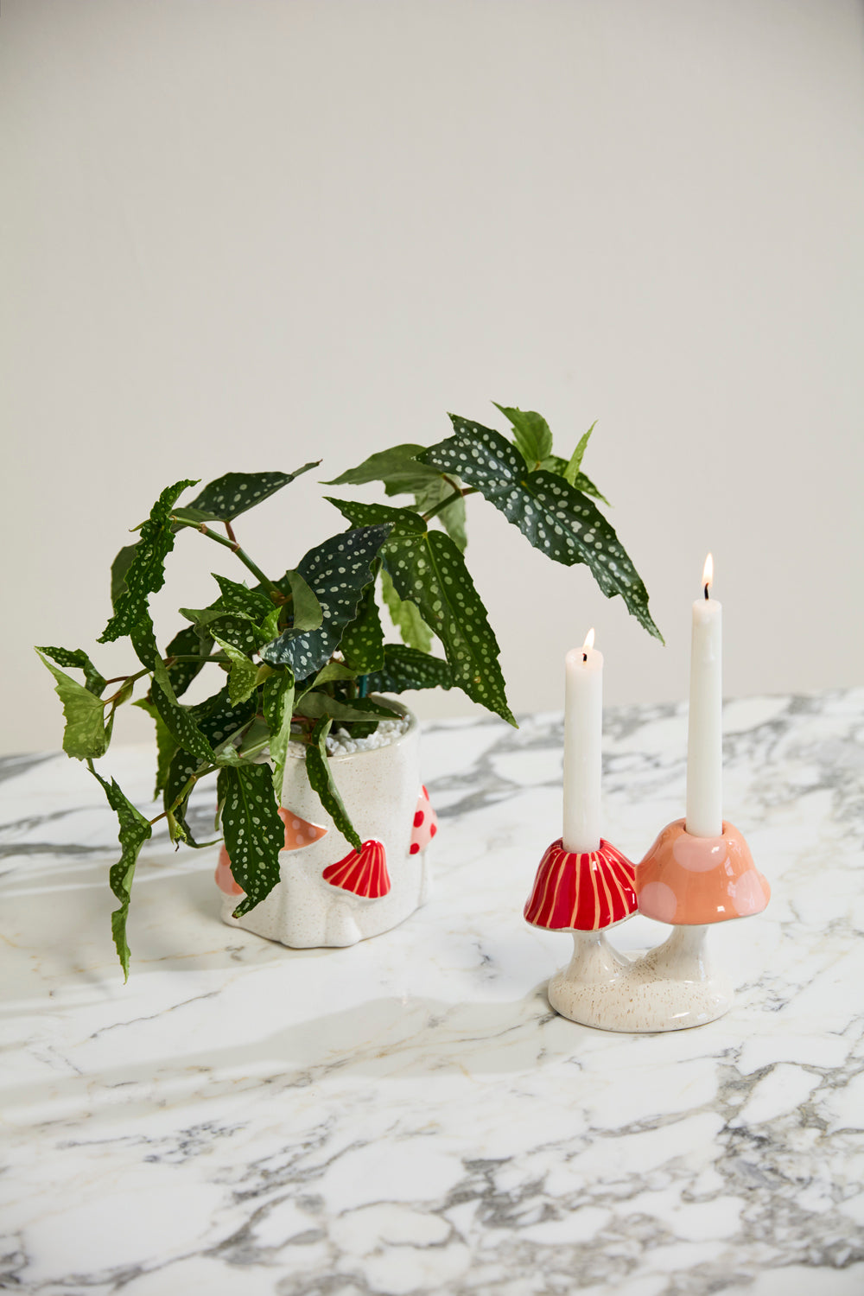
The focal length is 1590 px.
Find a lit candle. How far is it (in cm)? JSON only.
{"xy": [705, 717], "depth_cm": 88.4}
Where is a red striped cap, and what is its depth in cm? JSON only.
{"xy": [581, 889], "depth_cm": 89.4}
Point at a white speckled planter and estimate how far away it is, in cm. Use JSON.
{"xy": [372, 818], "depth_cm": 100.5}
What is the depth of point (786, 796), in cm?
121.4
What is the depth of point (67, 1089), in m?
0.875
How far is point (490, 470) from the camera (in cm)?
91.7
